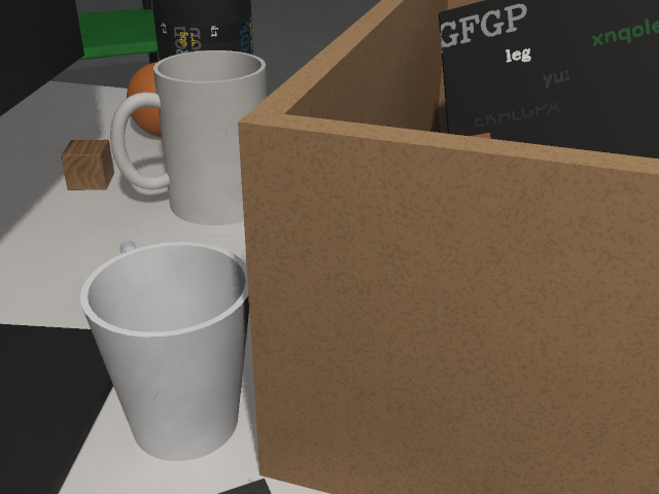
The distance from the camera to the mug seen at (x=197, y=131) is 0.48m.
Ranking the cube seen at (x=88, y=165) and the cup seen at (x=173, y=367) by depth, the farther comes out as the cube.
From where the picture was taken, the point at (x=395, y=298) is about 0.25m away.
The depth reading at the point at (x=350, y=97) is 0.32m.
